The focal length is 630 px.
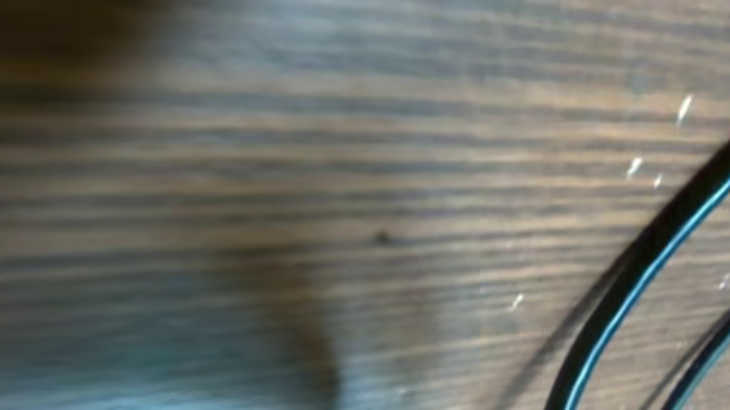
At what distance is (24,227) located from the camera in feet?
0.216

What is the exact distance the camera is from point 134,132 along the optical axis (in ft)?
0.211

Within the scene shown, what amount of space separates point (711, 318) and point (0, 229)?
12.3 centimetres

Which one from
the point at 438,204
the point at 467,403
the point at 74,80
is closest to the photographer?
the point at 74,80

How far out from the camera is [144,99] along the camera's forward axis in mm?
63

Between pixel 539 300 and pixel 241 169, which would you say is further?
pixel 539 300

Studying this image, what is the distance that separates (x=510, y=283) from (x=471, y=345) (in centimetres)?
1.3

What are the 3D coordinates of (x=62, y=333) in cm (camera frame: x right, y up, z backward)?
(-3.4, -1.5, -7.3)

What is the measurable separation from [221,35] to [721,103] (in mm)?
72

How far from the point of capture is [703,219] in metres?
0.101

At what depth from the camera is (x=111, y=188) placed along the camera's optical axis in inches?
2.62

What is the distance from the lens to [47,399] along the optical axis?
0.077 metres

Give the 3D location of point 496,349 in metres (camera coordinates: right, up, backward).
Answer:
(0.022, -0.024, -0.102)

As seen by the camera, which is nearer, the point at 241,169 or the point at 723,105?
the point at 241,169

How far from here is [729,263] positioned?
4.47 inches

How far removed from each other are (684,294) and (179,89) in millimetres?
97

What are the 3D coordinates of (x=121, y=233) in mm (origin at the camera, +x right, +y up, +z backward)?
(-26, -3, -69)

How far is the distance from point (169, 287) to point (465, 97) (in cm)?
4.1

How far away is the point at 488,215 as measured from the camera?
0.086 m

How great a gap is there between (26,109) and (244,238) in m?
0.026

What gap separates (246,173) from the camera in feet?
0.232

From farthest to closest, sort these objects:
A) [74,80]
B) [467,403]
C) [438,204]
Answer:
[467,403] → [438,204] → [74,80]

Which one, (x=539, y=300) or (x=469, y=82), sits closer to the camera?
(x=469, y=82)
